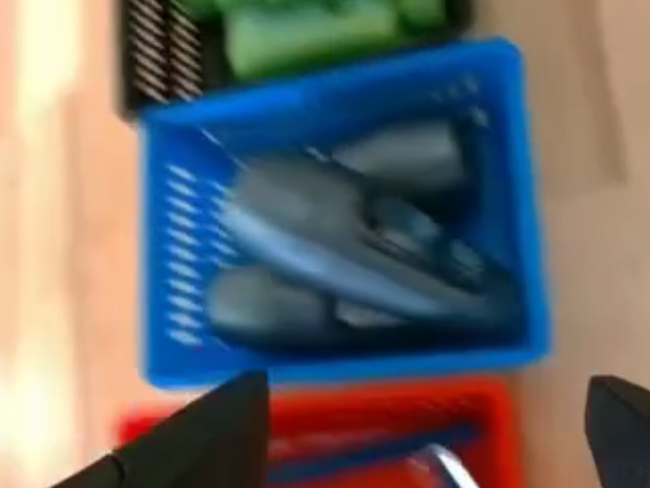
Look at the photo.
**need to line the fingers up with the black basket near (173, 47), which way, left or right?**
left

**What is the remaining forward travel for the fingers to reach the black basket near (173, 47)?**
9.2 inches

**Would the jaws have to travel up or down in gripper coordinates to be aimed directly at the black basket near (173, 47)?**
up

